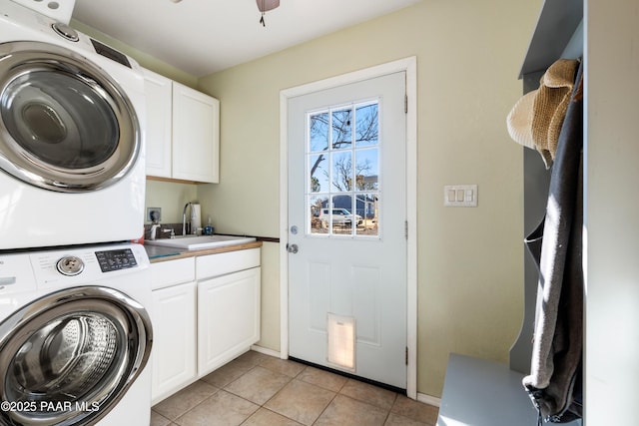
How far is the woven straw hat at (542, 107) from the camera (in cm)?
81.6
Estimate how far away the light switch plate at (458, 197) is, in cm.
159.9
